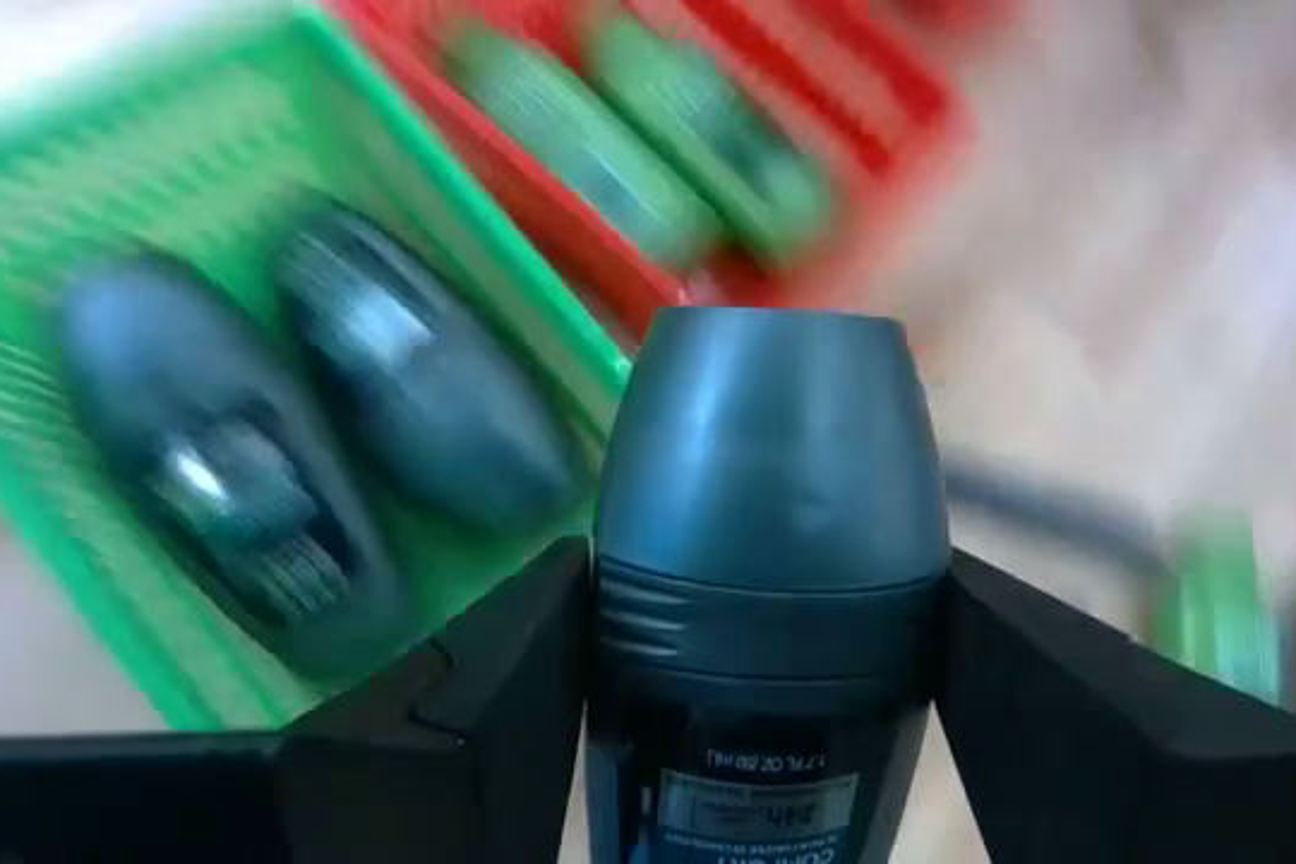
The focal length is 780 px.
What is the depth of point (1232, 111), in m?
0.33
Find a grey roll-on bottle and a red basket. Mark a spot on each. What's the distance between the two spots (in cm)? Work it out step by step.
Grey roll-on bottle: pixel (769, 505), depth ≈ 8.6 cm
Red basket: pixel (829, 70), depth ≈ 24.0 cm
Gap in the image plane ≈ 12.7 cm
Depth gap = 24.0 - 8.6 = 15.4 cm
Total distance = sqrt(gap in the image plane^2 + depth gap^2) = sqrt(12.7^2 + 15.4^2) = 20.0 cm
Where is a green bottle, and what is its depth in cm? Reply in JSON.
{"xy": [680, 99], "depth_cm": 23.5}
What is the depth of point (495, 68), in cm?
22.4
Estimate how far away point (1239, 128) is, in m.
0.33
